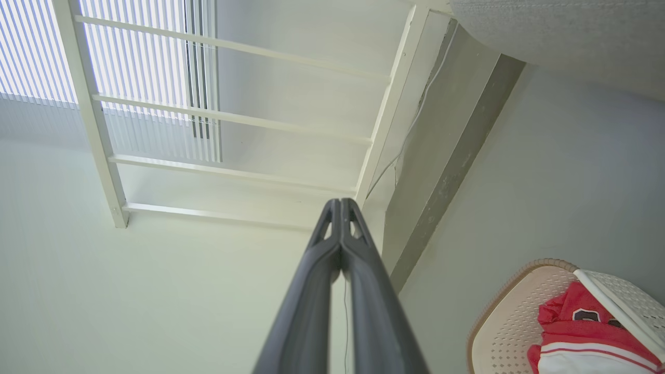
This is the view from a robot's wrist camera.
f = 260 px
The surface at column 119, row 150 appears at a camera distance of 90.8 cm.
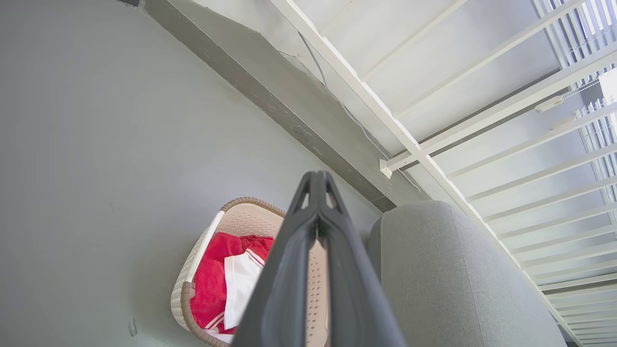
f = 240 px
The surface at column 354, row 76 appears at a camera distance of 74.4 cm.
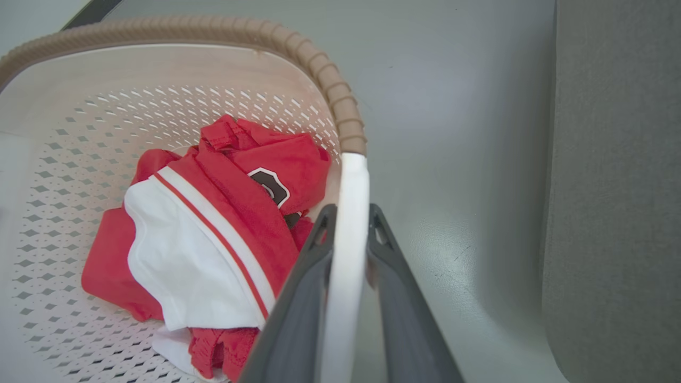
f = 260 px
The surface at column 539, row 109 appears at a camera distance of 37.5 cm.
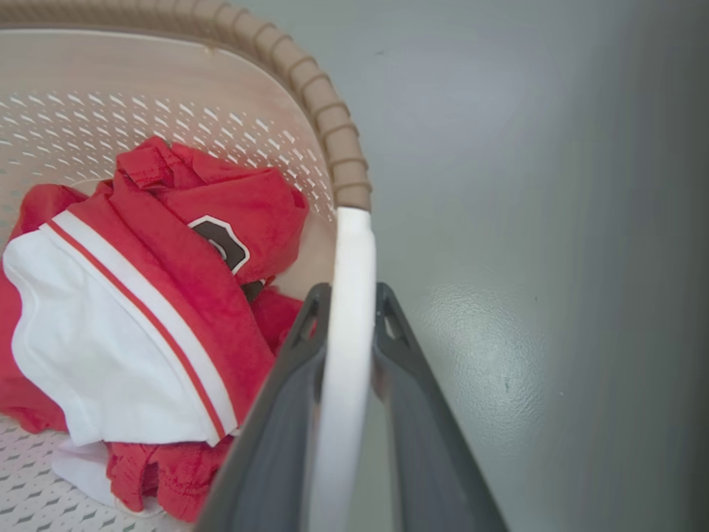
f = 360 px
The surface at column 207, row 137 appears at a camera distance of 17.6 cm.
